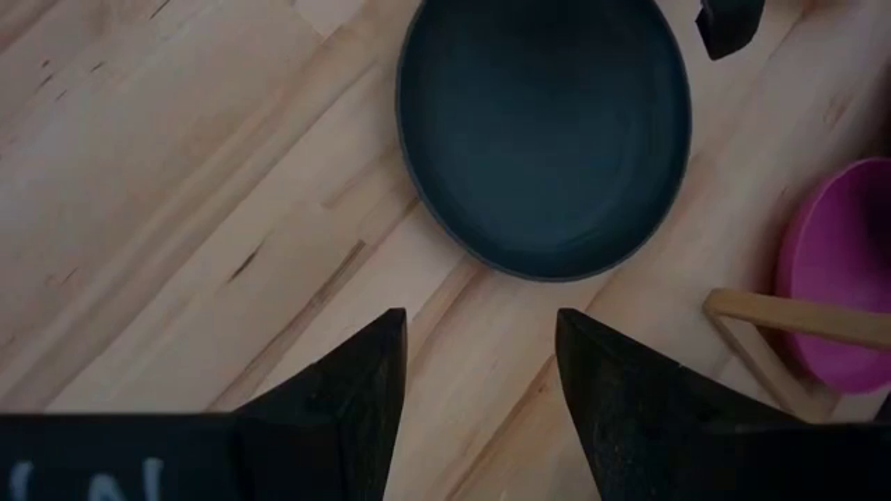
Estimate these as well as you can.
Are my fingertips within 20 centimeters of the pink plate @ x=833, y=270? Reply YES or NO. NO.
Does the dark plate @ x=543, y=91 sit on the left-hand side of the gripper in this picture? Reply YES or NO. NO.
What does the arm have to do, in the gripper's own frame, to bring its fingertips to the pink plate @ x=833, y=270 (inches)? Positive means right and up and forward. (12.7, -3.5, 10.3)
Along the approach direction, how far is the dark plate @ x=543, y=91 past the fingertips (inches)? 8.0
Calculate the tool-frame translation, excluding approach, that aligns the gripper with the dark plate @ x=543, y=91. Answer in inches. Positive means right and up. (1.9, 2.2)
